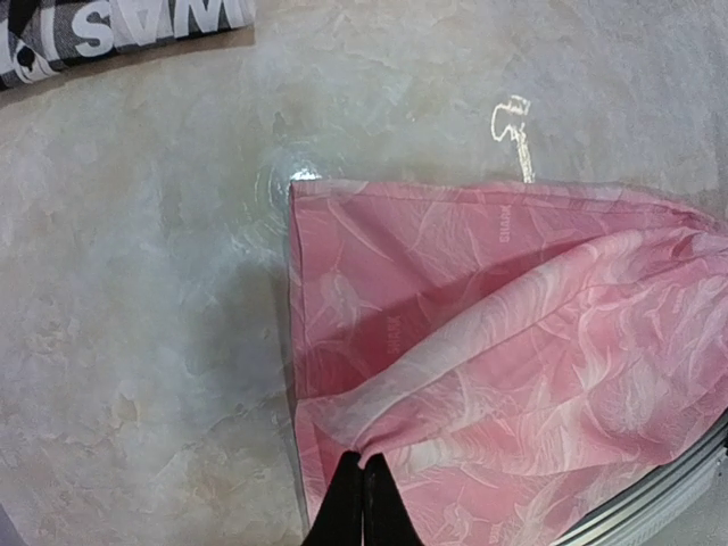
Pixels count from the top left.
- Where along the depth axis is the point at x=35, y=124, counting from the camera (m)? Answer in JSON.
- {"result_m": 0.182}
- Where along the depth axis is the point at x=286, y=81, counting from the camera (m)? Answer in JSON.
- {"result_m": 0.215}
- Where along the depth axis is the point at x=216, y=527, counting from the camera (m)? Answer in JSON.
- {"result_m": 0.226}
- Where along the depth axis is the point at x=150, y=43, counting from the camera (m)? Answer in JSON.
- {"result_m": 0.179}
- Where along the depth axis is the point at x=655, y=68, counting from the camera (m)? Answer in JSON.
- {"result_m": 0.279}
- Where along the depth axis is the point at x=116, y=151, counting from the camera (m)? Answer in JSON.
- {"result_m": 0.198}
